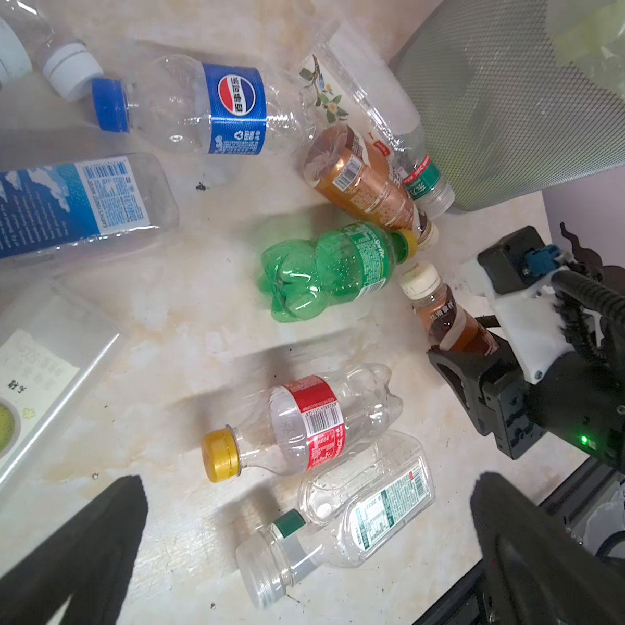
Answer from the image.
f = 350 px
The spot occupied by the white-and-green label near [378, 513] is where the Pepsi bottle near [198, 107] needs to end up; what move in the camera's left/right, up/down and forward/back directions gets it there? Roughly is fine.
Right by 13 centimeters; down by 28 centimeters; forward by 2 centimeters
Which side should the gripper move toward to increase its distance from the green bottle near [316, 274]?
Left
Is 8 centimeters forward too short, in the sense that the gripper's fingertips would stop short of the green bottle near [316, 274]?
Yes
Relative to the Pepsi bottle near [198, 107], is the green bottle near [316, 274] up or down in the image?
Down
